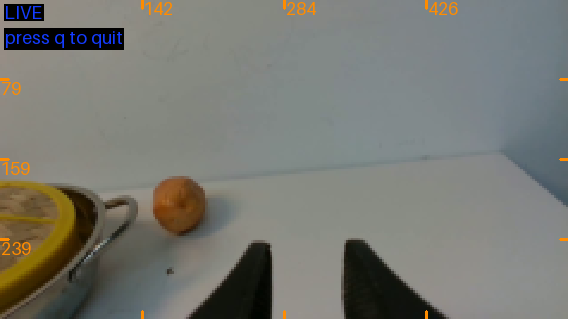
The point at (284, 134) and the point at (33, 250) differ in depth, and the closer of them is the point at (33, 250).
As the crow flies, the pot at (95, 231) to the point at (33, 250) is 0.05 m.
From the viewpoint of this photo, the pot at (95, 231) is 0.39 m away.
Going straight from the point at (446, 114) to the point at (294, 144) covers 0.23 m.
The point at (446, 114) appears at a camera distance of 0.59 m.
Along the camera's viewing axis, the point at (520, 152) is 0.62 m out.
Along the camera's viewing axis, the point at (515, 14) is 0.52 m out.
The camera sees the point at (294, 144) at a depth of 0.61 m.
